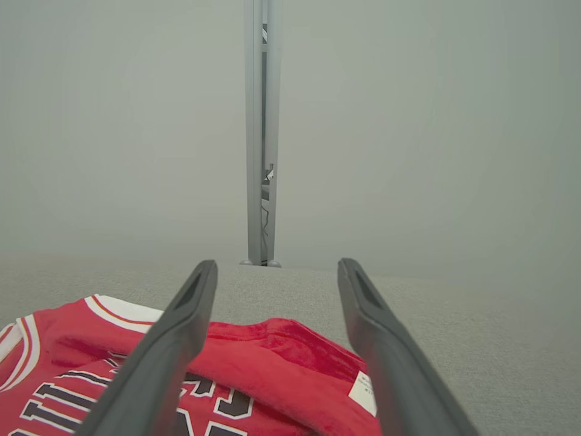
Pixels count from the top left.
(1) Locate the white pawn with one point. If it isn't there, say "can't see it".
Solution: can't see it
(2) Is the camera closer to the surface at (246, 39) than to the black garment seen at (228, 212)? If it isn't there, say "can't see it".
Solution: can't see it
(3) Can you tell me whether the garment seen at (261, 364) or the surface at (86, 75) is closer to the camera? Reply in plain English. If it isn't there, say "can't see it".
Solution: Comparing the garment seen at (261, 364) and the surface at (86, 75), the smaller distance from the camera belongs to the garment seen at (261, 364).
